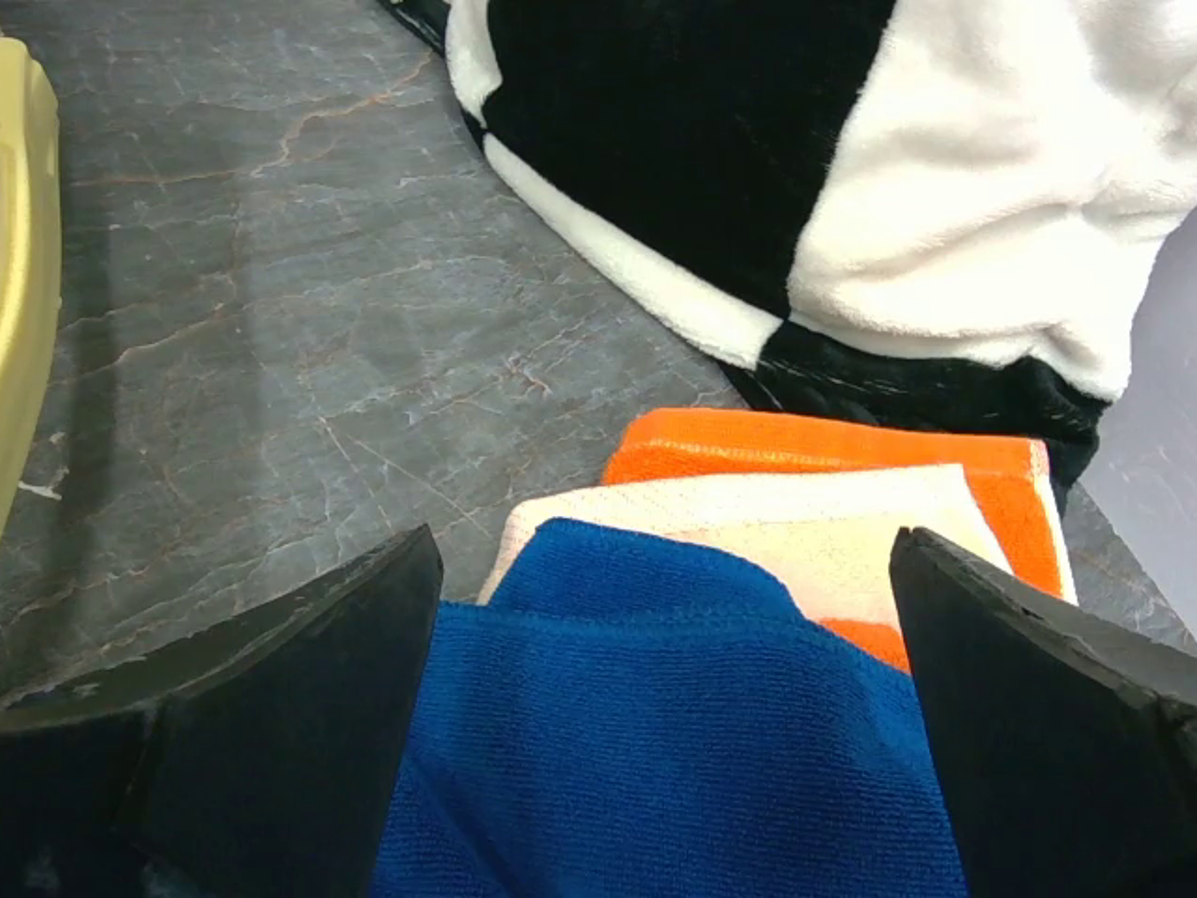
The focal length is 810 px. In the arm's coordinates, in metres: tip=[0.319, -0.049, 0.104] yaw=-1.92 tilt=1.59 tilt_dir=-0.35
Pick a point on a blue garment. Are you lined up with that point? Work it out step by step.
Blue garment: at (666, 747)
Going straight down, the gripper lands at: (633, 627)
Gap right in the image ≈ 0.007 m
Gap up in the image ≈ -0.026 m
Image right, in the arm's axes = (cos(yaw), sin(yaw)) = (cos(-1.92), sin(-1.92)) = (-0.342, -0.940)
Image up, in the arm's axes = (-sin(yaw), cos(yaw)) = (0.940, -0.342)
Move = gap right * image right + gap up * image up = 0.007 * (-0.342, -0.940) + (-0.026) * (0.940, -0.342) = (-0.027, 0.002) m
Goal = tip + move = (0.319, -0.049) + (-0.027, 0.002) = (0.292, -0.047) m
Distance to move = sqrt((-0.027)^2 + 0.002^2) = 0.027 m
Lined up (within 0.02 m)? 0.027 >= 0.02, so no
